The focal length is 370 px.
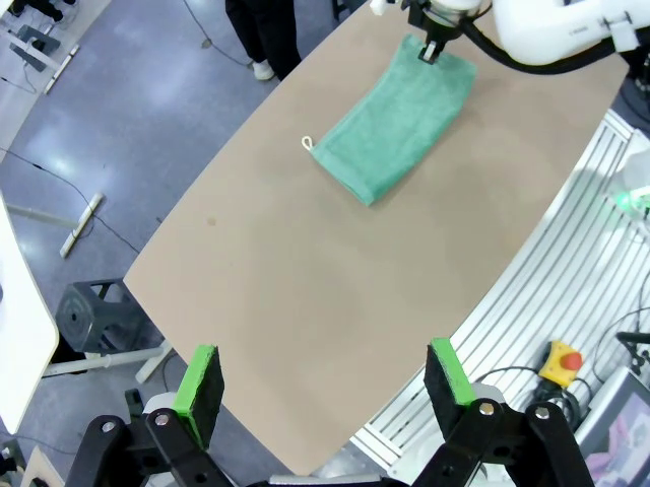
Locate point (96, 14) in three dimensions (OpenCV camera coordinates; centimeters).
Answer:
(-202.8, -210.6, 234.3)

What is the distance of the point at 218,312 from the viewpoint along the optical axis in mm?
714

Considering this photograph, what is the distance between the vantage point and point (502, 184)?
2.057 feet

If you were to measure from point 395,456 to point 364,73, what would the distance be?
83.9cm

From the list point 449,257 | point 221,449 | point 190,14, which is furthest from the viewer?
point 190,14

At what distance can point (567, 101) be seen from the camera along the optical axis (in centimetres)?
61.3

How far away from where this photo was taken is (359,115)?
2.292 feet

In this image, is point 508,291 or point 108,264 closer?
point 508,291

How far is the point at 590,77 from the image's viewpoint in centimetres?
60.5

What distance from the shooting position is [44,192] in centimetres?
210.8

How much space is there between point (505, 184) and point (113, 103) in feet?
7.894

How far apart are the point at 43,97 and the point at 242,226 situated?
306.8 cm

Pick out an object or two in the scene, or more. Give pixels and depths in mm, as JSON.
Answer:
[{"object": "towel", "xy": [391, 127], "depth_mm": 681}, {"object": "table", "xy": [305, 304], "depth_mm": 678}]

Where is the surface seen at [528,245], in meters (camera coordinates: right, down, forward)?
(0.450, -0.012, 0.726)

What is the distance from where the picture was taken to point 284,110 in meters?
0.744

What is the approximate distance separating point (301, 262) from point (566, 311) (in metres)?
0.593

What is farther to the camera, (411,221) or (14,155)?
(14,155)

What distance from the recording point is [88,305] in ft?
4.502
